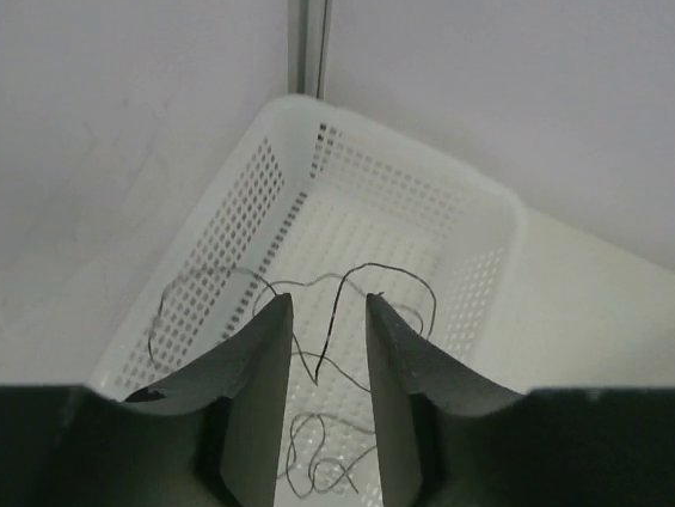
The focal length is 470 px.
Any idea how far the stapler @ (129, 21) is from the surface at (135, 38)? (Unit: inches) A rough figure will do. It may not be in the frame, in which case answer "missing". missing
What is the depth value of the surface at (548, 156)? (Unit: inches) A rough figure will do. 18
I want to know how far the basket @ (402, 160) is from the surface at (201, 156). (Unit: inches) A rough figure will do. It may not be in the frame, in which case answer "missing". 8
